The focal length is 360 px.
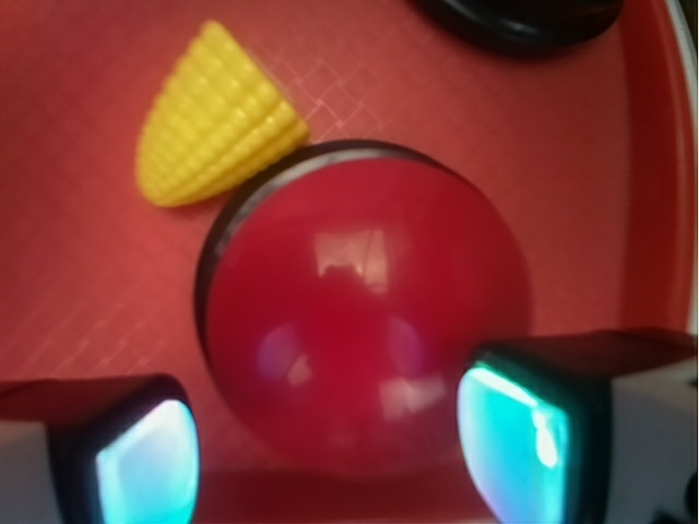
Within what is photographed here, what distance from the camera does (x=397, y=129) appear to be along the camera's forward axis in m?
0.101

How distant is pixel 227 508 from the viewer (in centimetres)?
10.1

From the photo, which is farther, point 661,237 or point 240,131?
point 661,237

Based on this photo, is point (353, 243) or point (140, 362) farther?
point (140, 362)

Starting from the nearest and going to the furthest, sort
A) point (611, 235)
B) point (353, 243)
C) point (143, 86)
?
point (353, 243), point (143, 86), point (611, 235)

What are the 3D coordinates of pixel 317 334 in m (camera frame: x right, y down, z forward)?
(-0.003, 0.013, 0.069)

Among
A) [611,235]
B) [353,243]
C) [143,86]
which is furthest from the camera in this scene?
[611,235]

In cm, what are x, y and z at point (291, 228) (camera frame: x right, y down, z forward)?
(-0.8, -0.7, 6.9)

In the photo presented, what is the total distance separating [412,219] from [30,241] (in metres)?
0.101

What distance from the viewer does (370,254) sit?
2.70 inches

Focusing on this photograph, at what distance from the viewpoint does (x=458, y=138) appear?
103 millimetres

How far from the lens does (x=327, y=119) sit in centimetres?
9.8

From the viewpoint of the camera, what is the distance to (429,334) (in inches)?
2.82

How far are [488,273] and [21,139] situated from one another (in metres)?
0.123

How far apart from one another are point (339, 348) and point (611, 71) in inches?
4.97

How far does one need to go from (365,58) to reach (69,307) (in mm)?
108

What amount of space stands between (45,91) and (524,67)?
5.39 inches

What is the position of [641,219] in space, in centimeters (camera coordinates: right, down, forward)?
(10.1, -1.5, 10.9)

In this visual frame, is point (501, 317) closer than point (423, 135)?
Yes

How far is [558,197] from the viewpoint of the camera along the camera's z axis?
109mm

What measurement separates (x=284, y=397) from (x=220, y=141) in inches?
2.14

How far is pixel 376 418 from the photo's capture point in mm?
73

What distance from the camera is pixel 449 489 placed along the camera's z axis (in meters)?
0.110
